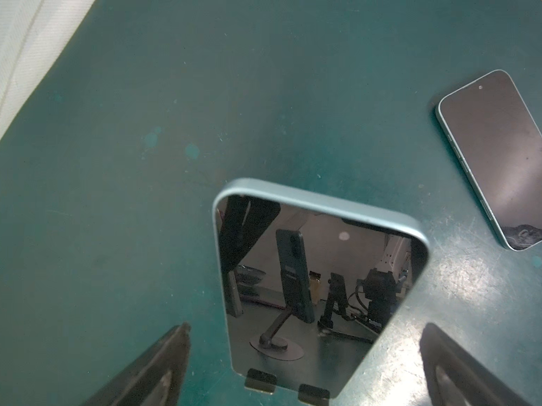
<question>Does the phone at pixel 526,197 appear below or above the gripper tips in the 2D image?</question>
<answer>The phone at pixel 526,197 appears above the gripper tips in the 2D image.</answer>
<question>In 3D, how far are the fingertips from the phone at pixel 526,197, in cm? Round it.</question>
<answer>24 centimeters away.</answer>
